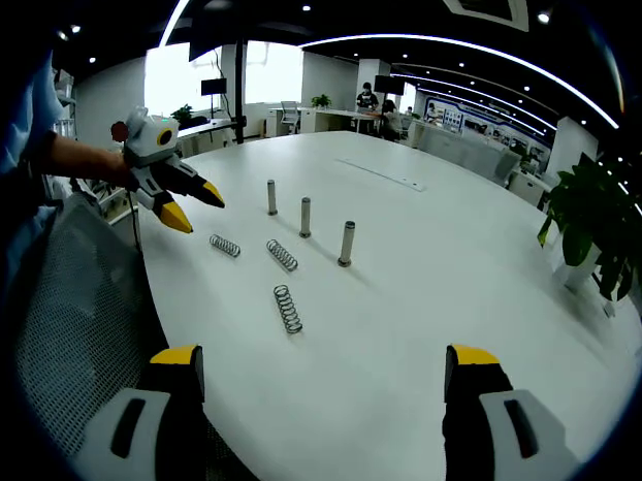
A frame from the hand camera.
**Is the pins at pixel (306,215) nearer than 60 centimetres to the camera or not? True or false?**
true

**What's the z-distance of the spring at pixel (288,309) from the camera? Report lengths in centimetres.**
20.1 centimetres.

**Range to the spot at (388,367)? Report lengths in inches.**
I'd say 6.4 inches.

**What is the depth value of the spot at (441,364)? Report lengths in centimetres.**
15.9 centimetres, roughly.

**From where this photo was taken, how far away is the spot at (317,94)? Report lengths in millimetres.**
4726 millimetres, roughly.

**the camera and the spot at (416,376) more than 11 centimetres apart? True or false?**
true

